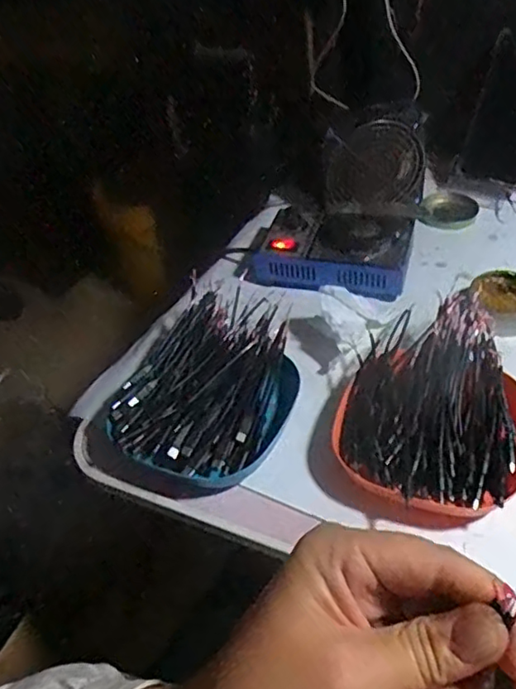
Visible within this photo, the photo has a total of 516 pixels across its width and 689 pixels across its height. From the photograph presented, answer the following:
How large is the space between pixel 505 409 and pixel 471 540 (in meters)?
0.100

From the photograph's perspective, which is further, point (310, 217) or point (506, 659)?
point (310, 217)

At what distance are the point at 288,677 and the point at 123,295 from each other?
0.930 m

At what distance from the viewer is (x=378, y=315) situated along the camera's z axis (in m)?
0.561

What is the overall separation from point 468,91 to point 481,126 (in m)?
0.047

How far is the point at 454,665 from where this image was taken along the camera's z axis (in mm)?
196

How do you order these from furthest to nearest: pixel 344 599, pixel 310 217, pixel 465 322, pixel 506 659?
1. pixel 310 217
2. pixel 465 322
3. pixel 344 599
4. pixel 506 659

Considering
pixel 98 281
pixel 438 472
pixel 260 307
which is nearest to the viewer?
pixel 438 472

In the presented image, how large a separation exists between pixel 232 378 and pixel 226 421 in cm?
3.9

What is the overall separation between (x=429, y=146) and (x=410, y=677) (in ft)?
2.203

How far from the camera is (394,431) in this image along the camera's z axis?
0.438 meters

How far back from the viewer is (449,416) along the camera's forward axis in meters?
0.440

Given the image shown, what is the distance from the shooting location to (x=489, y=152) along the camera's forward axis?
0.701 metres

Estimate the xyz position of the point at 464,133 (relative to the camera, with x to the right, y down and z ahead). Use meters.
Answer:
(0.248, -0.253, 0.710)

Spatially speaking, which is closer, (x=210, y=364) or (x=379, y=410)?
(x=379, y=410)

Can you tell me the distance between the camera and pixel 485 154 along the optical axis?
0.702 metres

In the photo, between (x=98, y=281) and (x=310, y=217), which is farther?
(x=98, y=281)

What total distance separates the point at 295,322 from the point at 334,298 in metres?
0.050

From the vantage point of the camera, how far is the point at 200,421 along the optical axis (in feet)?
1.550

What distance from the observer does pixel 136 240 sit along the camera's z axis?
96.3cm

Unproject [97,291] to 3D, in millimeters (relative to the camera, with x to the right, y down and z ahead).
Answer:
(-269, -91, 1030)

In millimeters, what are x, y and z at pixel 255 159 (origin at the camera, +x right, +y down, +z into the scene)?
(-5, -290, 941)

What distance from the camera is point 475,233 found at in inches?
25.67
